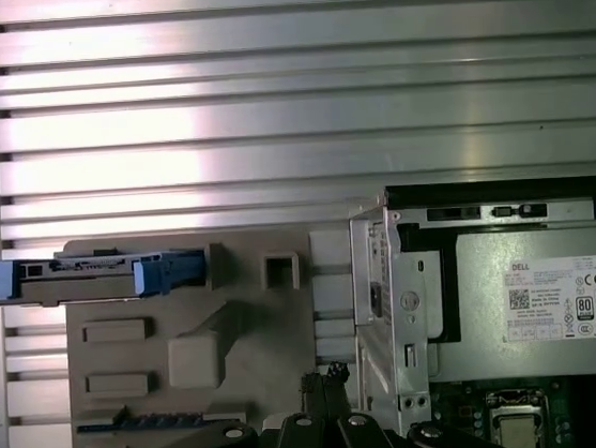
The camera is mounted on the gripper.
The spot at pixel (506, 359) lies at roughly 22 centimeters from the camera.
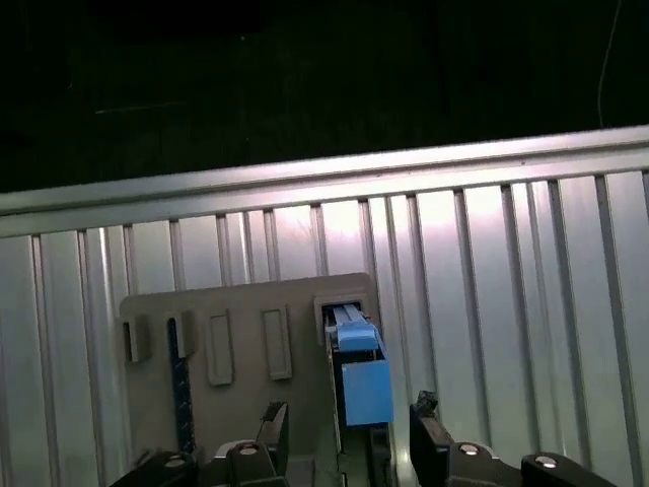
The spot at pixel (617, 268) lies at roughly 33 centimeters from the camera.
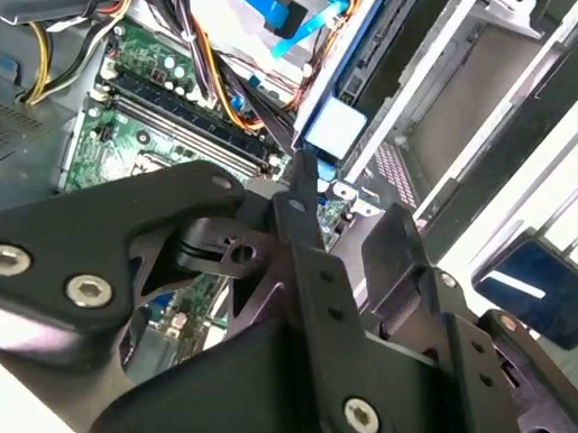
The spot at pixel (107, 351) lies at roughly 7 centimeters from the camera.
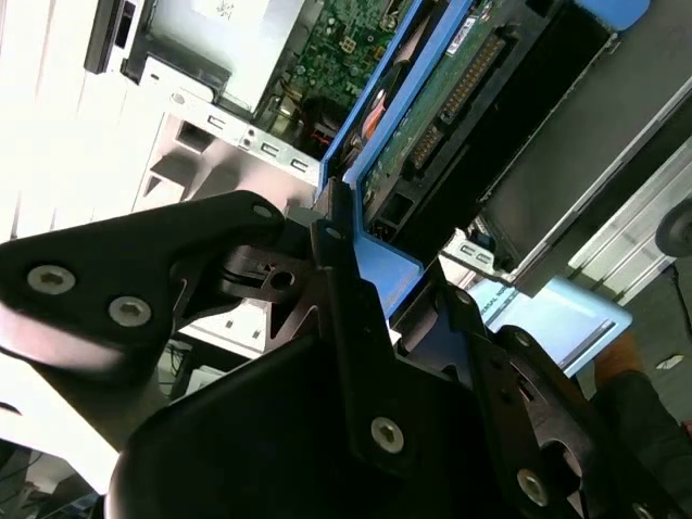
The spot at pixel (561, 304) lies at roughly 53 centimeters from the camera.
